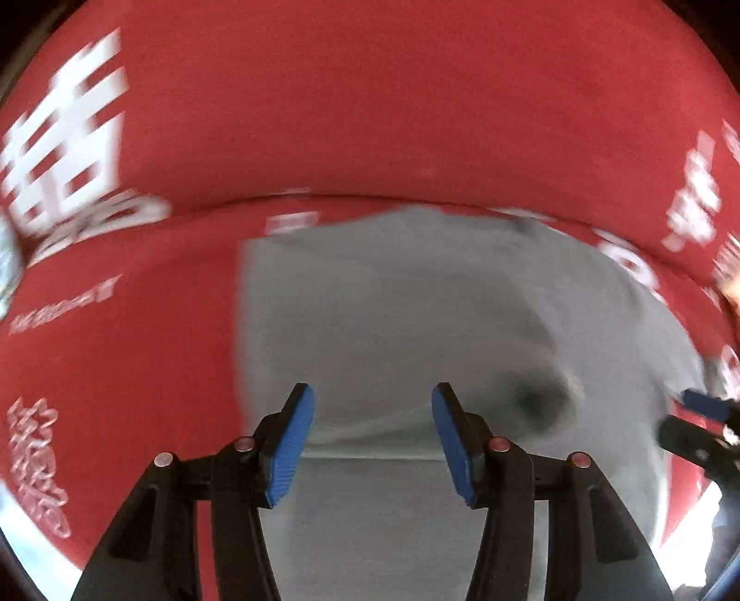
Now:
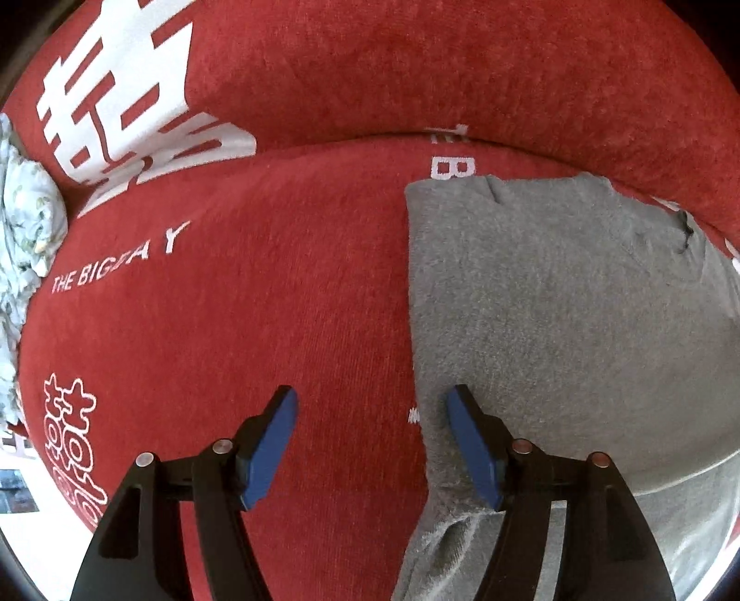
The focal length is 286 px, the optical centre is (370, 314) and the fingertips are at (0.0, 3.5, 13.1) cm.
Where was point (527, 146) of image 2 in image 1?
[356, 193]
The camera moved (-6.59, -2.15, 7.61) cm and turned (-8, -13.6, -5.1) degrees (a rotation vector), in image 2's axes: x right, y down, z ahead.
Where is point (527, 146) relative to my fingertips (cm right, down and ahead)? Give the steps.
Match in image 1: (356, 193)
Lens distortion: too large to triangulate
Estimated depth ≈ 18.4 cm
Right of the camera ≈ 13.3 cm
Down from the camera ≈ -14.3 cm
Offset = (right, down, depth) - fingertips = (13.3, -14.3, 18.4) - (0.0, 3.5, 13.1) = (13.3, -17.8, 5.3) cm
Would closing now pinch that exact spot? no
